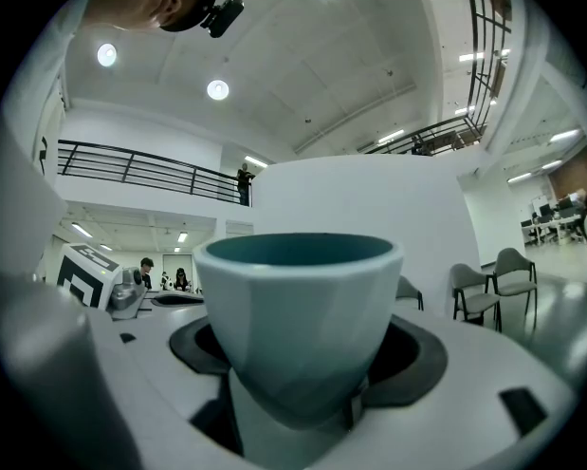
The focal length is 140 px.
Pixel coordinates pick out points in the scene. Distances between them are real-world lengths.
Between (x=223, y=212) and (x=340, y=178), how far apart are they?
271.0cm

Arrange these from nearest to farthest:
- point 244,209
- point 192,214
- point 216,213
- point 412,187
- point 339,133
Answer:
1. point 412,187
2. point 192,214
3. point 216,213
4. point 244,209
5. point 339,133

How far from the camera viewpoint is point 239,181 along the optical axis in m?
4.005

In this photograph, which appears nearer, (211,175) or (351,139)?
(211,175)

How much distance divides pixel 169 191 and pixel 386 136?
754.9cm

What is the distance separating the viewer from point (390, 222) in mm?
1587

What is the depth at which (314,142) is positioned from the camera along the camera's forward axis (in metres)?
5.537

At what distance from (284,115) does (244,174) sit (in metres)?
2.753

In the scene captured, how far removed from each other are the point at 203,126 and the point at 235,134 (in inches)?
42.07

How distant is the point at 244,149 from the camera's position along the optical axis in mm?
4336

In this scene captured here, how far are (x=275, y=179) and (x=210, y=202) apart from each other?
1626 millimetres

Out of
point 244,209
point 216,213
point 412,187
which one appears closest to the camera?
point 412,187

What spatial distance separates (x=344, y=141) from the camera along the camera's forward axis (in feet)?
17.493

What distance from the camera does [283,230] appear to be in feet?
9.553

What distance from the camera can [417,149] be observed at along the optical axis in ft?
8.033

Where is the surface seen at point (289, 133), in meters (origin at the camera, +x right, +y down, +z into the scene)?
(-0.190, -4.181, 5.176)

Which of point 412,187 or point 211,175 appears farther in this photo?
point 211,175

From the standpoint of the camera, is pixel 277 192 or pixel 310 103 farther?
pixel 310 103

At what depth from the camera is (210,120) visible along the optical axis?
132.97 inches

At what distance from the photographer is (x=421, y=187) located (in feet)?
4.346

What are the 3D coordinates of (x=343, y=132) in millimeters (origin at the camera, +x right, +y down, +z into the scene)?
(2015, -4185, 4896)

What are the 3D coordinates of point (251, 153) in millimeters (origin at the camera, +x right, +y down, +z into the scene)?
(-1492, -2868, 4569)

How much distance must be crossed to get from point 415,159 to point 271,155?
4845 millimetres
